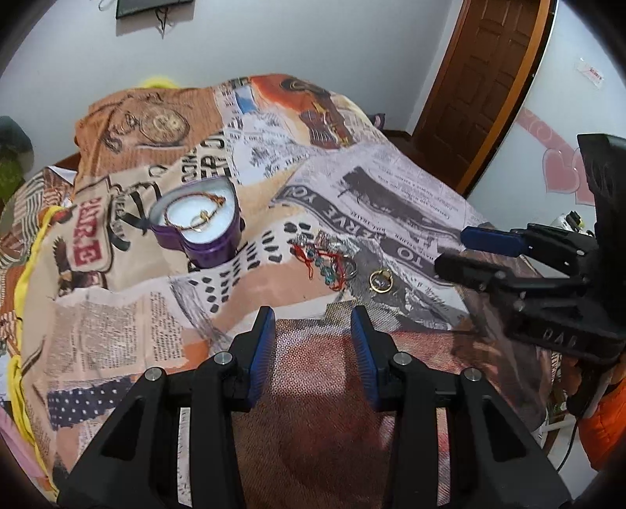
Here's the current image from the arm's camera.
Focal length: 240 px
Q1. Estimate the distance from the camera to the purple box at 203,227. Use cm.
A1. approximately 21cm

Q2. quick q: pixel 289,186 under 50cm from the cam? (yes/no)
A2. yes

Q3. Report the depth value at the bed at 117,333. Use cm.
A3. approximately 14cm

